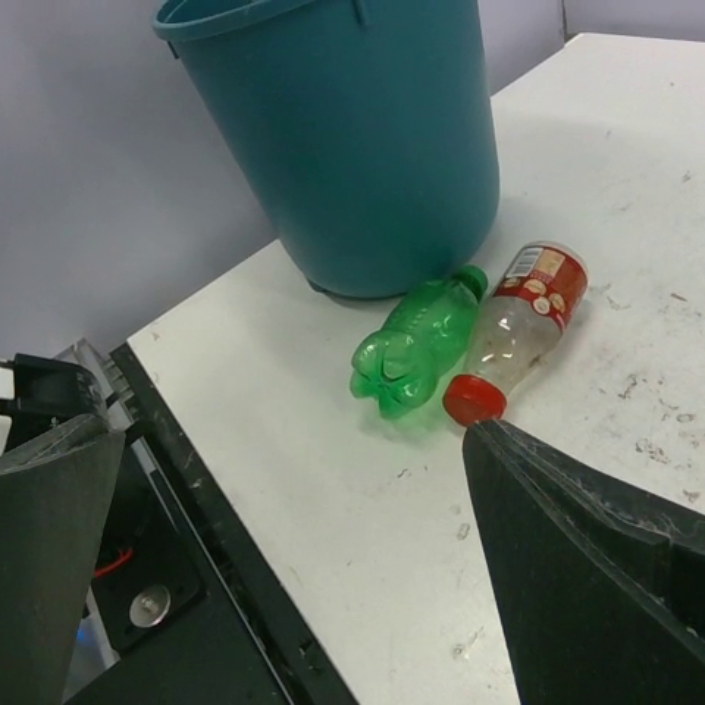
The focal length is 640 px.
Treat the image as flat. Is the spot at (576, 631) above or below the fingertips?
below

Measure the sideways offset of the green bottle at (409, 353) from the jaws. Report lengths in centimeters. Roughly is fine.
right 8 centimeters

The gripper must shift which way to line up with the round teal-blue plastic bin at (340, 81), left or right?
right

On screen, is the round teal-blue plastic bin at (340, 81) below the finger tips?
no

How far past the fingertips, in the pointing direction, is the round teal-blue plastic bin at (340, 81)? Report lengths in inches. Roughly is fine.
~12 inches

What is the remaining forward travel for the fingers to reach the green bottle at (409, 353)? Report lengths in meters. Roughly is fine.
~0.20 meters

